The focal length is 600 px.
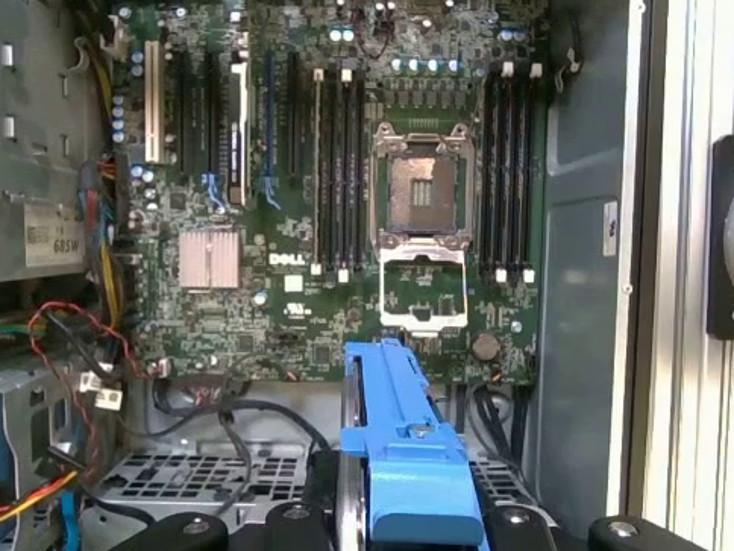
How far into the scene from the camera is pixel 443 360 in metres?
0.466

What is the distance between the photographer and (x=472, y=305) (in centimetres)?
46.4

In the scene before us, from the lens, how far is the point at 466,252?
0.459 meters

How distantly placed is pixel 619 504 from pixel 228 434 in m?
0.289

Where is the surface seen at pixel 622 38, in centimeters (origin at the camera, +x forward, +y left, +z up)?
(32.6, -13.5, 12.5)

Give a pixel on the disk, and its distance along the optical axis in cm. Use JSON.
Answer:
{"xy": [405, 453], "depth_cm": 11.2}

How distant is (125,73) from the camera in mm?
440

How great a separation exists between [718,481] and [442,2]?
442mm

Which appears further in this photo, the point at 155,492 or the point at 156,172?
the point at 156,172

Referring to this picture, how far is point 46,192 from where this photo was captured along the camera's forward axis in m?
0.361

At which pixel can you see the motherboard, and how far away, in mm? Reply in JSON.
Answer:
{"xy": [313, 195], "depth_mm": 450}

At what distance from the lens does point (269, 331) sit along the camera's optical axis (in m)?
0.455

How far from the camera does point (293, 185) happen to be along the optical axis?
45.0 centimetres

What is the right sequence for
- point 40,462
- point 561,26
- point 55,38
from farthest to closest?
1. point 561,26
2. point 55,38
3. point 40,462

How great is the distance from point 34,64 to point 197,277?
0.570 feet

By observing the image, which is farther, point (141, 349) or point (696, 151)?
point (696, 151)

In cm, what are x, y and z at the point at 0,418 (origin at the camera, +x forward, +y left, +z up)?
(36.1, 23.0, -8.9)

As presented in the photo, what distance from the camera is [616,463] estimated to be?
31.8cm

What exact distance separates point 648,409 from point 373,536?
26.4cm
